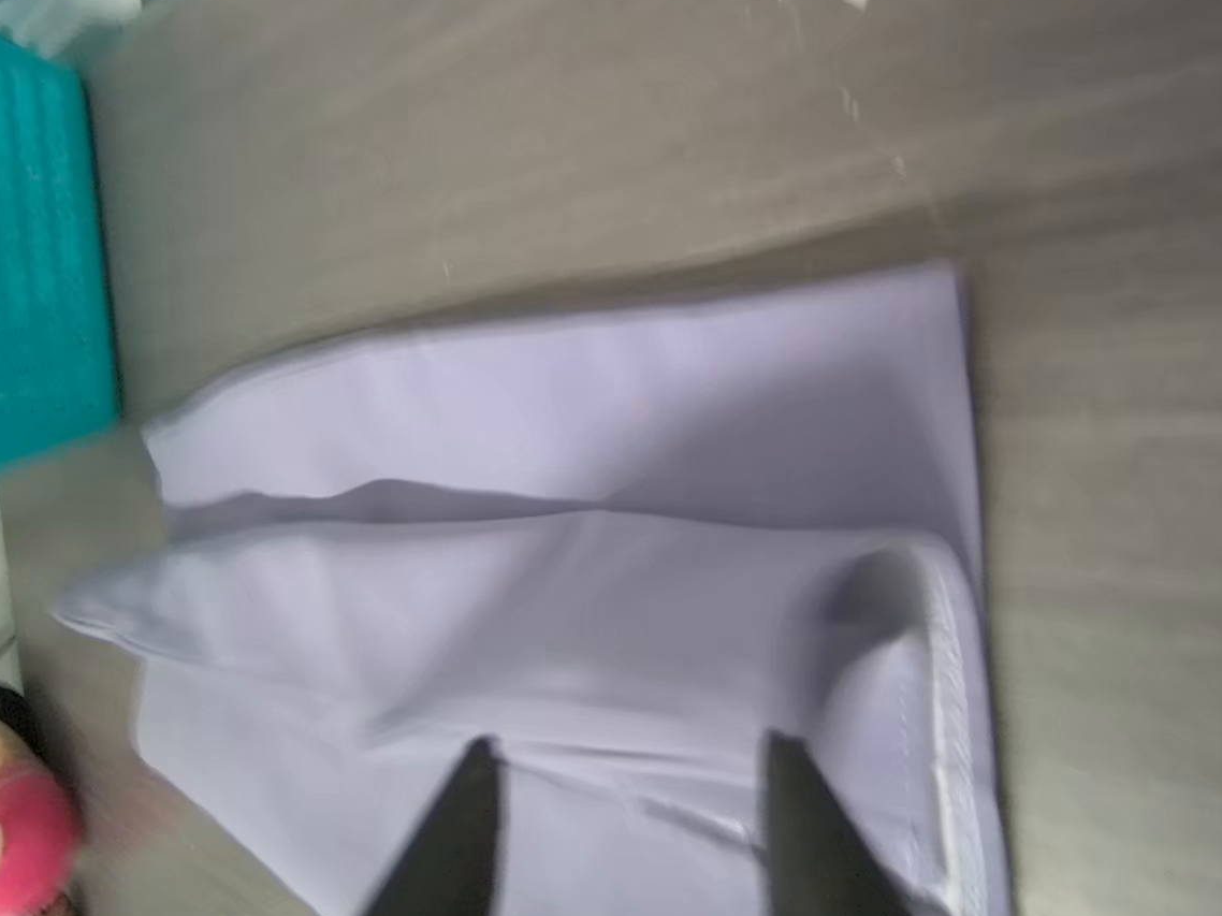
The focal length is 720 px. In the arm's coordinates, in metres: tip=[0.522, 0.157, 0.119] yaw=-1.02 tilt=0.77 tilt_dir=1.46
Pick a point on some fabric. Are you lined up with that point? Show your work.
Fabric: at (399, 601)
Where the gripper would land if lowered vertically: (879, 576)
Error right in the picture ≈ -0.176 m
Error up in the picture ≈ -0.038 m
Picture right, in the arm's axes = (cos(yaw), sin(yaw)) = (cos(-1.02), sin(-1.02)) = (0.523, -0.852)
Picture up, in the arm's axes = (-sin(yaw), cos(yaw)) = (0.852, 0.523)
Move = error right × picture right + error up × picture up = -0.176 × (0.523, -0.852) + (-0.038) × (0.852, 0.523) = (-0.124, 0.130) m
Goal = tip + move = (0.522, 0.157) + (-0.124, 0.130) = (0.398, 0.287) m
Distance to move = √((-0.124)² + 0.130²) = 0.180 m
Lined up (within 0.02 m)? 0.180 ≥ 0.02, so no
